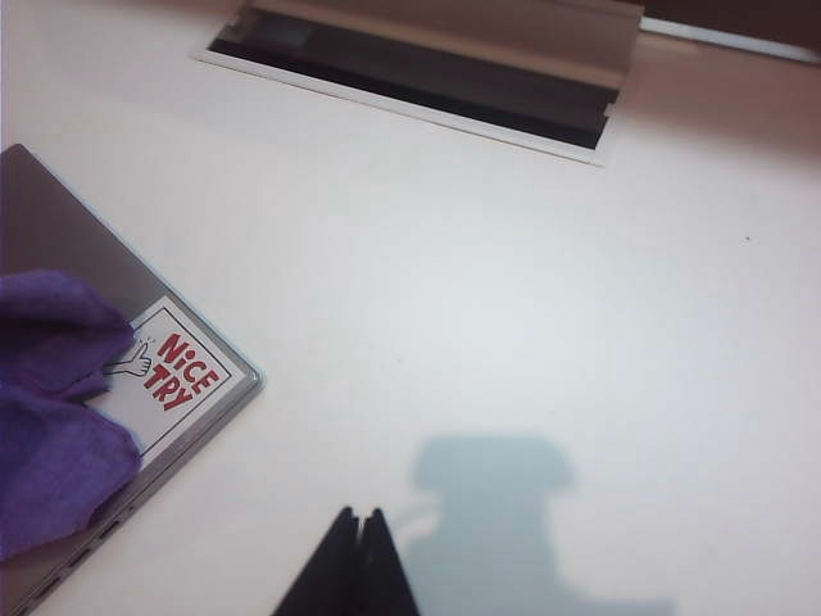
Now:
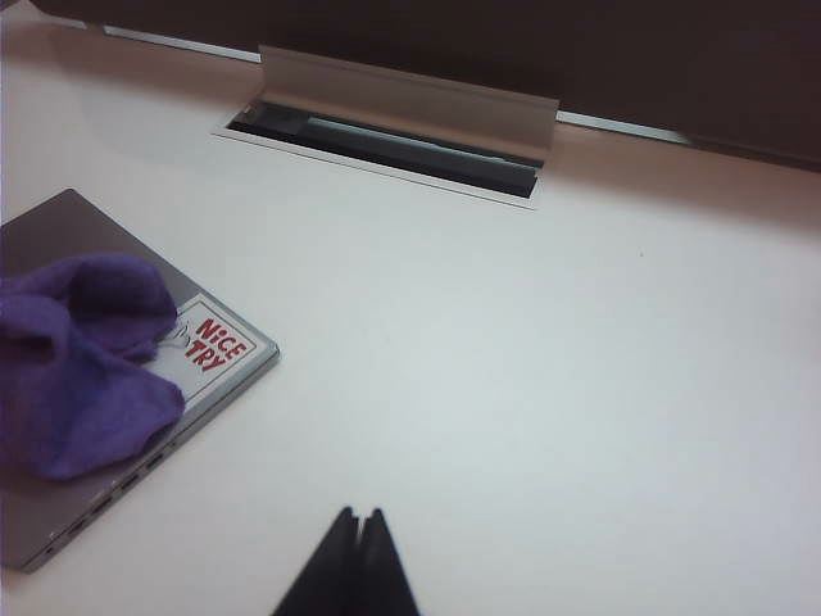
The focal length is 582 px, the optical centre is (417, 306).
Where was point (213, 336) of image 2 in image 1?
[179, 360]
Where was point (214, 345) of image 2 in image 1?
[180, 373]
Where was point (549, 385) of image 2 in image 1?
[613, 438]
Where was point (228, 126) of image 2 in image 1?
[211, 46]
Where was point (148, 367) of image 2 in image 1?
[99, 403]
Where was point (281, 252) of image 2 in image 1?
[271, 230]
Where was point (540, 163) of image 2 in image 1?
[613, 94]
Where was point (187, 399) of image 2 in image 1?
[144, 452]
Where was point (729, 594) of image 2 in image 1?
out of view
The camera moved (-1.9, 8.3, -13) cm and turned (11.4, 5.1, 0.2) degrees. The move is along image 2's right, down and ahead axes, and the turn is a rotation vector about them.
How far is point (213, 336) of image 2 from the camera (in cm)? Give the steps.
Same point in image 1: (179, 360)
Lens distortion: small
Without the rotation = (179, 360) rotated by (-11.4, -5.1, -0.2) degrees = (105, 487)
Parallax in y = 487 − 336 = 151 px
Pixels from centre = 487 − 306 = 181 px
Depth = (focal length × move down − pixels from centre × move ahead) / parallax = (582 × 8.3 − 181 × (-13)) / 151 = (4830.6 − (-2353)) / 151 = 7183.6 / 151 = 47.6 cm
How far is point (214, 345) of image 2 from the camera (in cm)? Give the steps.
Same point in image 1: (180, 373)
Lens distortion: small
Without the rotation = (180, 373) rotated by (-11.4, -5.1, -0.2) degrees = (105, 502)
Parallax in y = 502 − 345 = 157 px
Pixels from centre = 502 − 306 = 196 px
Depth = (focal length × move down − pixels from centre × move ahead) / parallax = (582 × 8.3 − 196 × (-13)) / 157 = (4830.6 − (-2548)) / 157 = 7378.6 / 157 = 47.0 cm
